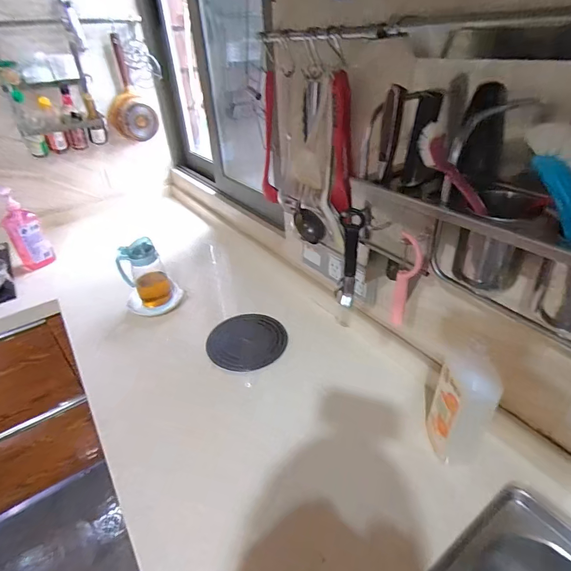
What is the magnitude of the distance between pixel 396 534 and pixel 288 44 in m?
0.827

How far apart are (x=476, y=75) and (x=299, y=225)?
0.410 meters

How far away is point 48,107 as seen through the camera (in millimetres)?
1178

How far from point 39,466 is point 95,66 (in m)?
1.434

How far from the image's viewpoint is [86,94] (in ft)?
4.044

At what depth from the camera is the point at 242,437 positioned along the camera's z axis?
2.287ft

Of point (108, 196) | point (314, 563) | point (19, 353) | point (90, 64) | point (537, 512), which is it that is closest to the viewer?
point (314, 563)

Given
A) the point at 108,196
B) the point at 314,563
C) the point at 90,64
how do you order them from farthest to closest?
the point at 108,196 > the point at 90,64 > the point at 314,563

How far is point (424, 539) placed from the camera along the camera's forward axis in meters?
0.516

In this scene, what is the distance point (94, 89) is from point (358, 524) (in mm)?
1473

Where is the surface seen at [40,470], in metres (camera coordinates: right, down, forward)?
(-0.895, 0.676, 1.331)

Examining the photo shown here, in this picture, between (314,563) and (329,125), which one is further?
(329,125)

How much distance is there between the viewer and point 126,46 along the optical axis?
1290 millimetres

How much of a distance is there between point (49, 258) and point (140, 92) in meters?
0.699

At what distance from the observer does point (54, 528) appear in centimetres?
126.2

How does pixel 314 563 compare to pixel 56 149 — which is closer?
pixel 314 563

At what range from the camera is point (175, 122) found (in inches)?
58.51

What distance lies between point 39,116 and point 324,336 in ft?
3.775

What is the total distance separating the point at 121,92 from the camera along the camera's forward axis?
1.325 metres

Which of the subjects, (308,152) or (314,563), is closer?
(314,563)

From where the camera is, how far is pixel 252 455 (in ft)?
2.178

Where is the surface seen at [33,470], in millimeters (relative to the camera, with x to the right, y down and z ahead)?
(-910, 668, 1311)

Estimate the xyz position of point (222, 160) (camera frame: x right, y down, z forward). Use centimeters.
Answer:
(-21.7, -43.1, 125.1)
